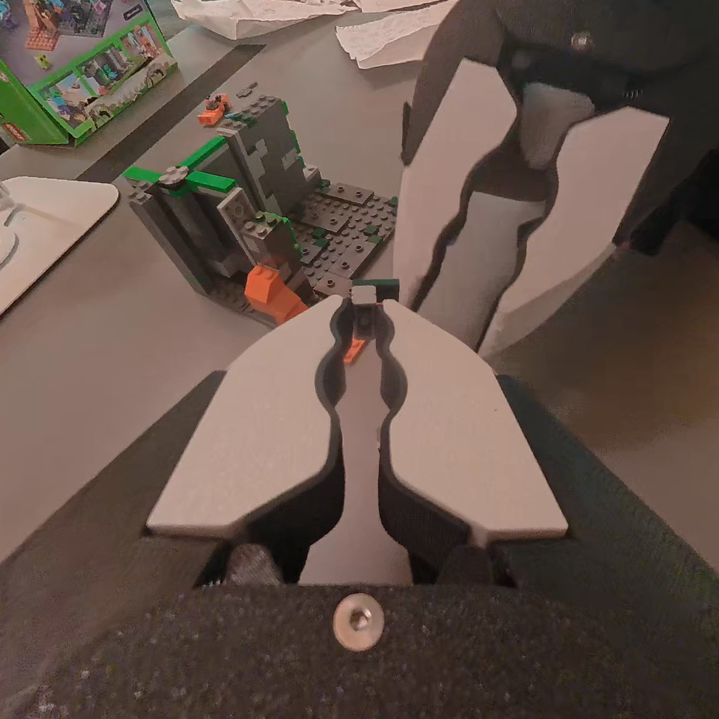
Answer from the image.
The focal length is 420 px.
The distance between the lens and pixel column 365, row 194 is 11.6in.
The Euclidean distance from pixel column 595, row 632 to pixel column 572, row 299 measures 8.1in.
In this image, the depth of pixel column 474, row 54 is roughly 5.4in.
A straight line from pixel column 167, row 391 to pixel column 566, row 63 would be 9.3in long.
